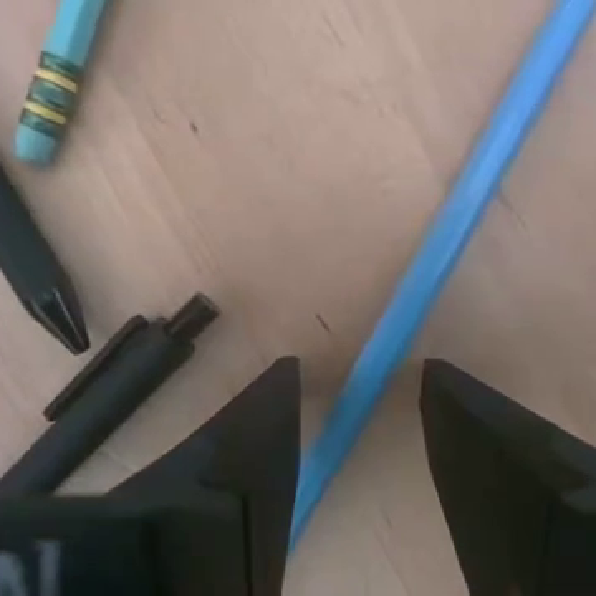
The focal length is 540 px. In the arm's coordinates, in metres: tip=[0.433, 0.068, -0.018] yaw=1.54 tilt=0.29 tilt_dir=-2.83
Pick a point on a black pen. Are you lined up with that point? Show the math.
Black pen: at (115, 384)
Going straight down, the gripper lands at: (373, 386)
Offset right in the image ≈ -0.046 m
Offset up in the image ≈ 0.004 m
Image right, in the arm's axes = (cos(yaw), sin(yaw)) = (cos(1.54), sin(1.54)) = (0.031, 1.000)
Image up, in the arm's axes = (-sin(yaw), cos(yaw)) = (-1.000, 0.031)
Move = offset right × image right + offset up × image up = -0.046 × (0.031, 1.000) + 0.004 × (-1.000, 0.031) = (-0.005, -0.046) m
Target = tip + move = (0.433, 0.068) + (-0.005, -0.046) = (0.428, 0.022) m
Distance to move = √((-0.005)² + (-0.046)²) = 0.046 m
Lined up (within 0.02 m)? 0.046 ≥ 0.02, so no
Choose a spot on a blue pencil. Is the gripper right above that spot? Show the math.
Blue pencil: at (454, 240)
Going straight down, the gripper lands at: (373, 386)
Offset right in the image ≈ 0.013 m
Offset up in the image ≈ 0.029 m
Image right, in the arm's axes = (cos(yaw), sin(yaw)) = (cos(1.54), sin(1.54)) = (0.031, 1.000)
Image up, in the arm's axes = (-sin(yaw), cos(yaw)) = (-1.000, 0.031)
Move = offset right × image right + offset up × image up = 0.013 × (0.031, 1.000) + 0.029 × (-1.000, 0.031) = (-0.029, 0.014) m
Target = tip + move = (0.433, 0.068) + (-0.029, 0.014) = (0.404, 0.082) m
Distance to move = √((-0.029)² + 0.014²) = 0.032 m
Lined up (within 0.02 m)? 0.032 ≥ 0.02, so no
